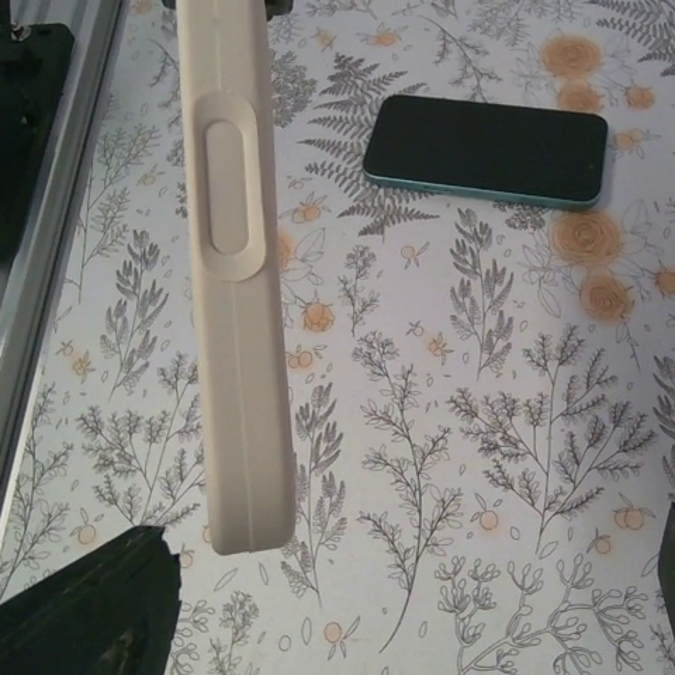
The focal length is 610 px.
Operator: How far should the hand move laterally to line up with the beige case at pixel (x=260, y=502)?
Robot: left by 2.3 cm
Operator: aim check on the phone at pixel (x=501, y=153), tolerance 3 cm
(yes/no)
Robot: no
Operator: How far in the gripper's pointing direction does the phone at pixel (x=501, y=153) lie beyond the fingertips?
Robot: 31.6 cm
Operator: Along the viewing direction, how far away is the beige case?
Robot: 8.2 cm
